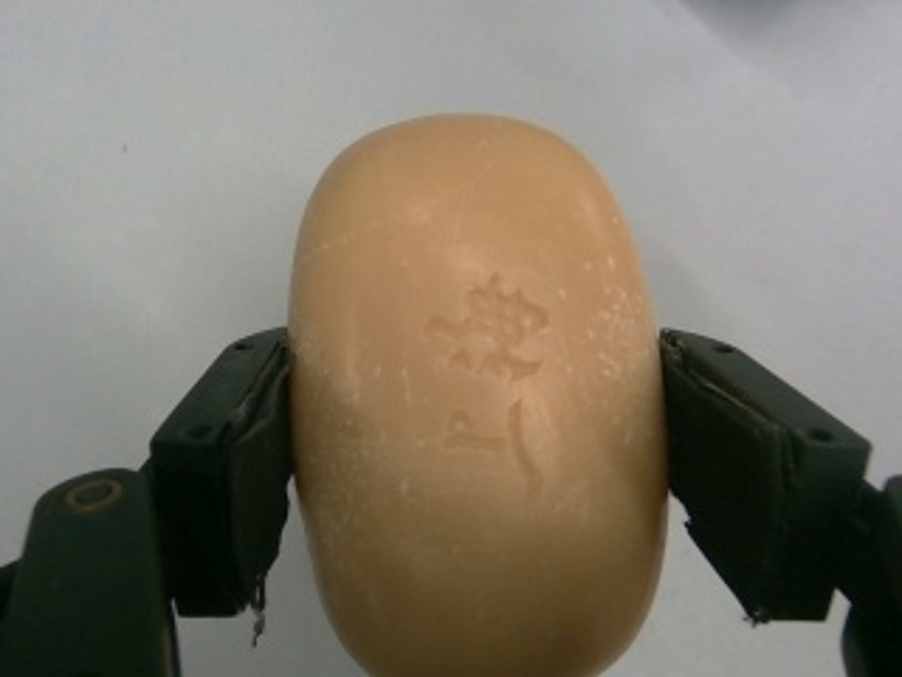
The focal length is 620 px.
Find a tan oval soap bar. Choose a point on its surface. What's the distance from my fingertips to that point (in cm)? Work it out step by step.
Where the fingertips would meet: at (473, 373), depth ~ 11.2 cm
Tan oval soap bar: at (480, 438), depth ~ 7.5 cm
Forward = object depth - fingertip depth = 7.5 - 11.2 = -3.7 cm
Right of the fingertips ~ -0.2 cm
Down from the fingertips ~ 0.6 cm
Straight-line distance = sqrt(forward**2 + right**2 + down**2) = sqrt((-3.7)**2 + (-0.2)**2 + 0.6**2) = 3.8 cm
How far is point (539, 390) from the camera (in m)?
0.077
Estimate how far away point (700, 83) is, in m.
0.205
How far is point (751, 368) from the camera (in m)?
0.085
